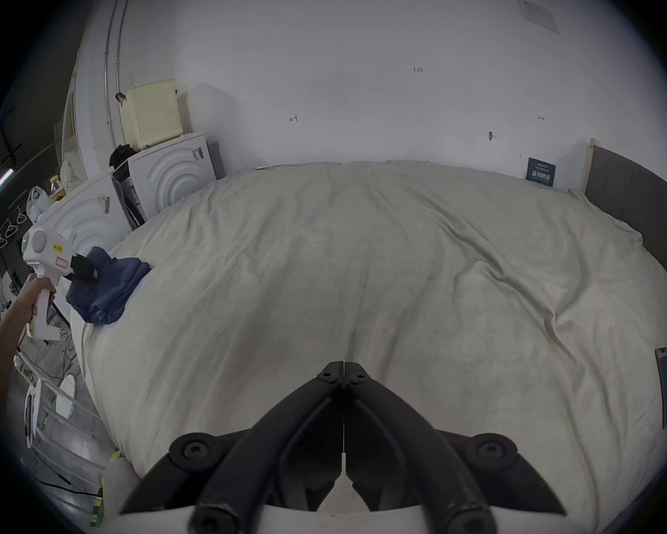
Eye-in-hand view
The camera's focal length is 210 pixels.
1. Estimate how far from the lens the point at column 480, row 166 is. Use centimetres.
77.7 centimetres
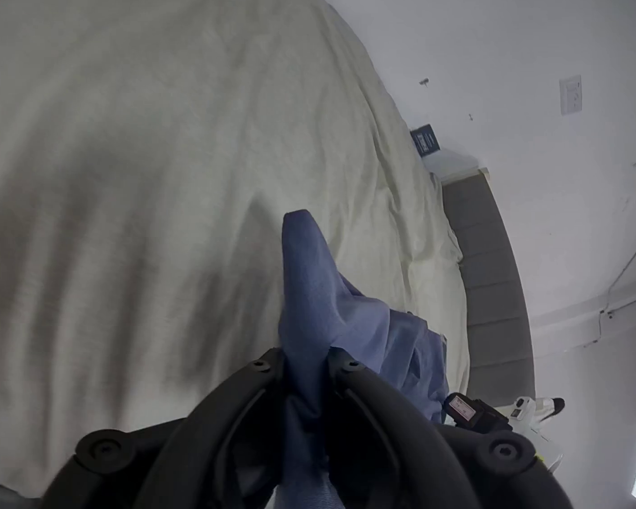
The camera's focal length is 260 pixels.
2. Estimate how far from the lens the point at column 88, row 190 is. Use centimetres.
7.7 centimetres
